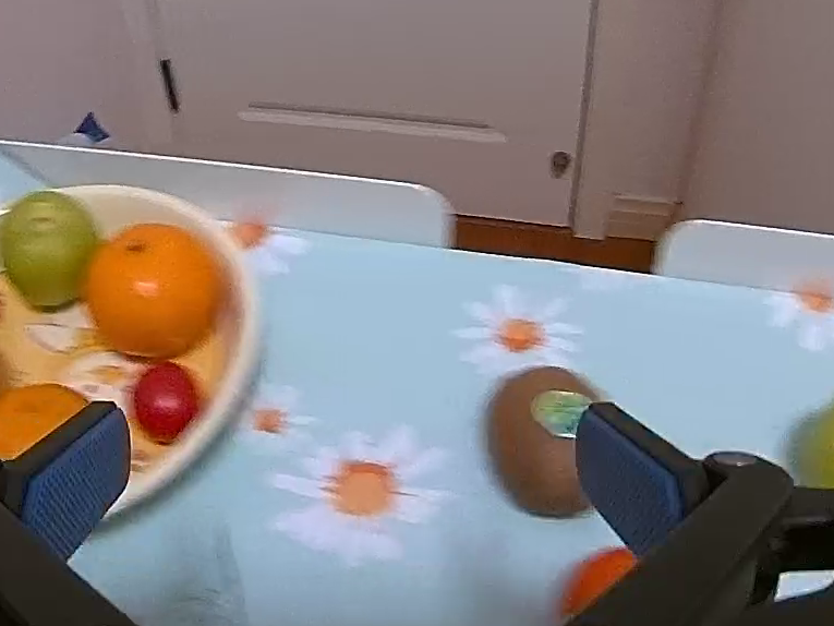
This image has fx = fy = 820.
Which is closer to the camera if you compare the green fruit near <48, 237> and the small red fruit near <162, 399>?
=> the small red fruit
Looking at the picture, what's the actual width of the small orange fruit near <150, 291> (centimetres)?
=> ~6 centimetres
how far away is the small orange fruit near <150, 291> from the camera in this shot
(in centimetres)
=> ~33 centimetres
